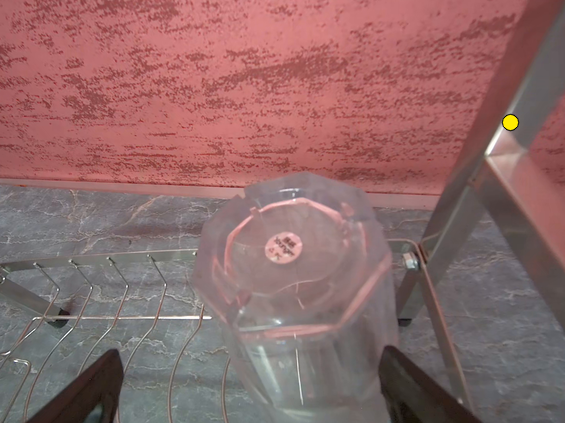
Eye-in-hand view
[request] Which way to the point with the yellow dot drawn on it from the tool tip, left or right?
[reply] Right.
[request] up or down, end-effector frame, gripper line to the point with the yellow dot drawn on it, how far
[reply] 75 millimeters up.
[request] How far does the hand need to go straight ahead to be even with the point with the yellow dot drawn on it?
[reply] Around 27 millimeters.
